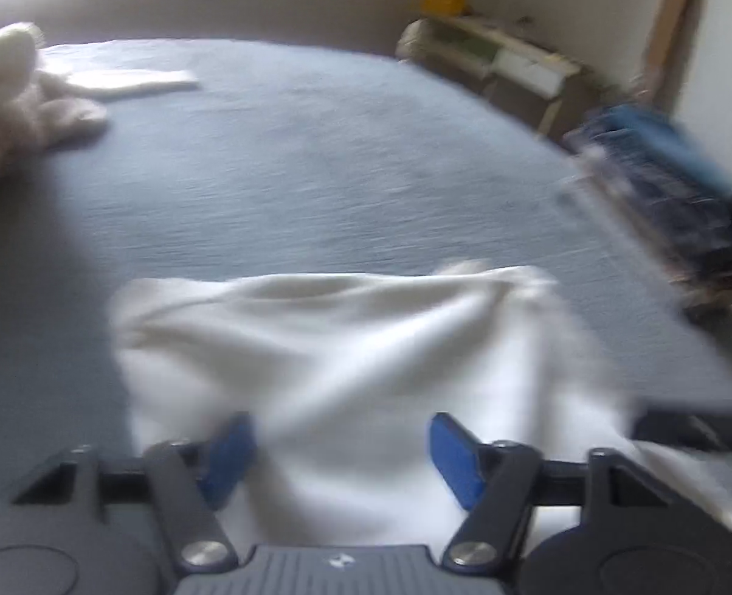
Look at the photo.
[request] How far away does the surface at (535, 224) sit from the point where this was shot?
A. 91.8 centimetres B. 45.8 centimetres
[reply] B. 45.8 centimetres
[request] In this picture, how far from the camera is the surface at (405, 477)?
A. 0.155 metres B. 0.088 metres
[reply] A. 0.155 metres
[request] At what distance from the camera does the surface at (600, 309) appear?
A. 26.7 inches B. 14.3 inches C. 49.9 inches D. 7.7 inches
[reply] B. 14.3 inches
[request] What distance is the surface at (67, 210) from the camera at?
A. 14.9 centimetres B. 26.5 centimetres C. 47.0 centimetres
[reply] B. 26.5 centimetres
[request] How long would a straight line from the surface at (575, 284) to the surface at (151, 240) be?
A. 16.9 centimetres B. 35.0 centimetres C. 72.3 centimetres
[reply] B. 35.0 centimetres
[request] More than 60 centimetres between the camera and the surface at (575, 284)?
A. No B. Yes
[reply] A. No
